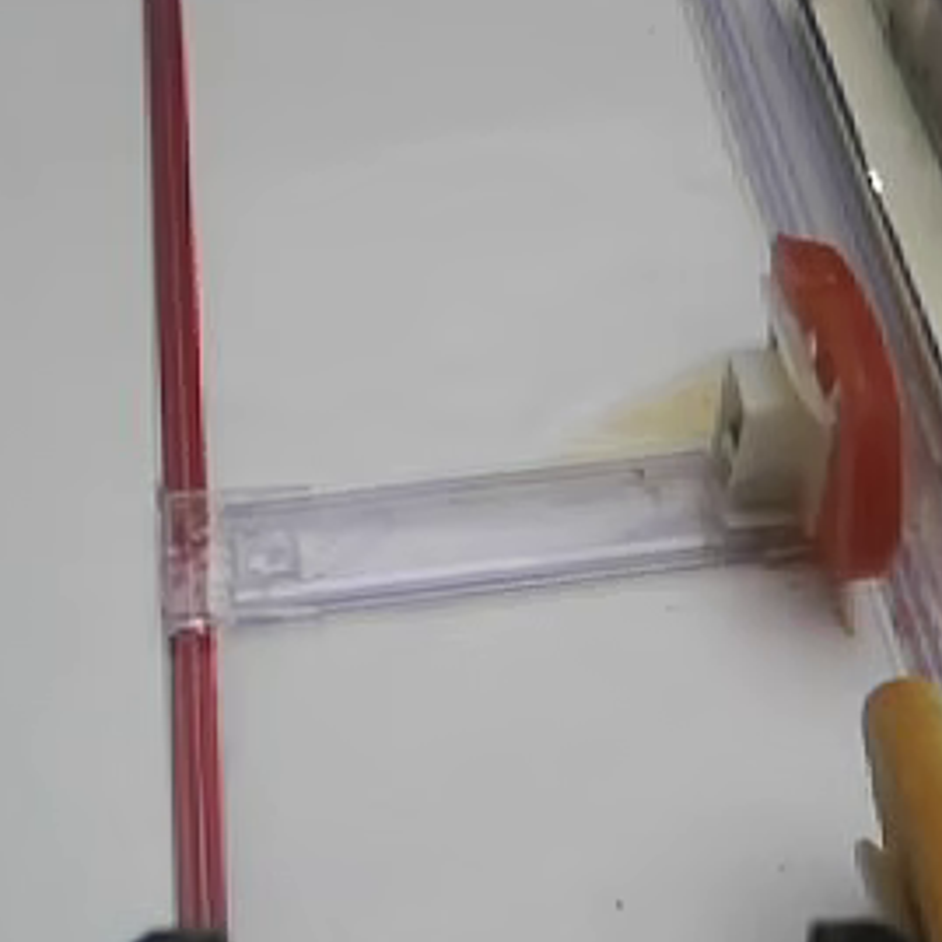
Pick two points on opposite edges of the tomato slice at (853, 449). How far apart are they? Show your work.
Actual size ≈ 7.7 cm
Endpoints: (821, 244), (873, 576)
Size in pixels = √((873 - 821)² + (576 - 244)²) = 336 px
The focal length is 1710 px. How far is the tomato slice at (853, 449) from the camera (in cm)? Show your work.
Distance from the camera = focal length × actual size / size in pixels = 1710 × 7.7 / 336 = 39.2 cm
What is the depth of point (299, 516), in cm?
41.8
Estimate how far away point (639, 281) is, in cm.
45.9
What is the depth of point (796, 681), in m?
0.390
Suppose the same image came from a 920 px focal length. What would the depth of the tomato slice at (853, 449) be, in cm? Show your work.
Distance from the camera = focal length × actual size / size in pixels = 920 × 7.7 / 336 = 21.1 cm
